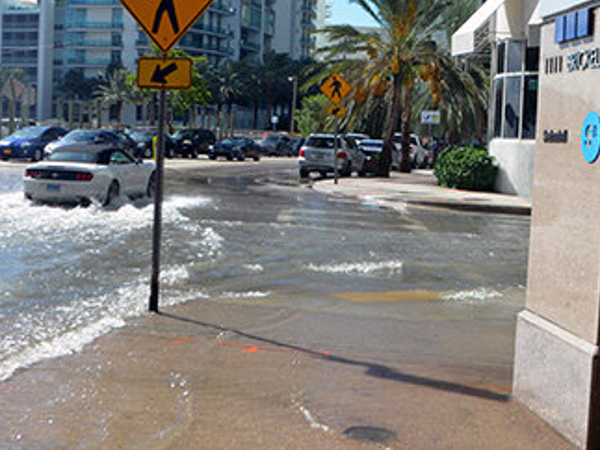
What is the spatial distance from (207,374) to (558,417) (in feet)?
8.09

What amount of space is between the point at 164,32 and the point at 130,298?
2.82m

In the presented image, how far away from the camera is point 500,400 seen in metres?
6.29

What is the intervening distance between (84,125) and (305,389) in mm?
65288

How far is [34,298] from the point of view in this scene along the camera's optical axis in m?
9.54

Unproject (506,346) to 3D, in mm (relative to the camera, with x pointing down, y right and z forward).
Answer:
(1021, 1733, 8057)

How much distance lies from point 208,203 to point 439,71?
16.9 meters

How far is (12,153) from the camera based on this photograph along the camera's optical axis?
125ft

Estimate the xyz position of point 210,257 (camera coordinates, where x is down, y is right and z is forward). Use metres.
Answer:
(0.45, -1.23, 13.01)

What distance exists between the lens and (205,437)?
212 inches

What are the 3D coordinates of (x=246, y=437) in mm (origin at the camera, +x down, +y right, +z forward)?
(1203, -307, 5401)

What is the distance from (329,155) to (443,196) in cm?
1078

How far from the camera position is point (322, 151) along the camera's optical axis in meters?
36.9

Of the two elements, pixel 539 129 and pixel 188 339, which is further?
pixel 188 339

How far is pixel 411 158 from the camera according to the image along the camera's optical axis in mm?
46343

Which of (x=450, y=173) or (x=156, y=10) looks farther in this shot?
(x=450, y=173)

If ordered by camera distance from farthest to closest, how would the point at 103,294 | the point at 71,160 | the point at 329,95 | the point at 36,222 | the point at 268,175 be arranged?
the point at 268,175, the point at 329,95, the point at 71,160, the point at 36,222, the point at 103,294

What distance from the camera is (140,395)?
6.23m

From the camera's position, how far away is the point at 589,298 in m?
5.29

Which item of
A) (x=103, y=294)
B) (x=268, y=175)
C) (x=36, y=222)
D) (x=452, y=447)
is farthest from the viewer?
(x=268, y=175)

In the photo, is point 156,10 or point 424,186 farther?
point 424,186

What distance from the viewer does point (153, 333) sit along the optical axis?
8.06 meters

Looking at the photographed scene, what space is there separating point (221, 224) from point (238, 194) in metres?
8.05
